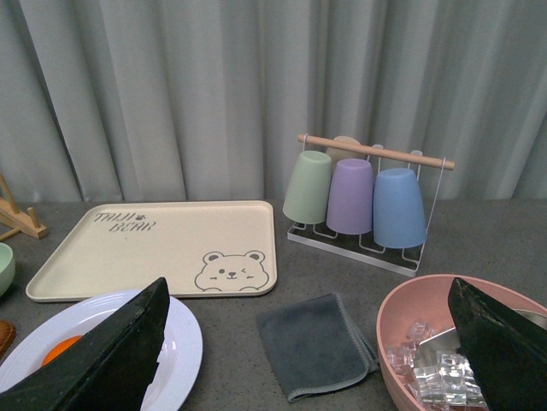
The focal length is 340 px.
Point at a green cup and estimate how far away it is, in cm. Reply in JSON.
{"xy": [306, 197], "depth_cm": 56.8}
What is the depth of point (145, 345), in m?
0.09
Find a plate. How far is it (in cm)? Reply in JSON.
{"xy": [179, 359], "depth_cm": 38.7}
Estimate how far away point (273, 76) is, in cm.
65.5
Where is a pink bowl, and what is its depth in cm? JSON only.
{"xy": [419, 300], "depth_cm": 40.4}
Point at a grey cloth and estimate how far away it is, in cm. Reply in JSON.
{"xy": [318, 351], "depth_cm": 41.5}
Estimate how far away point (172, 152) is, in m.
0.70
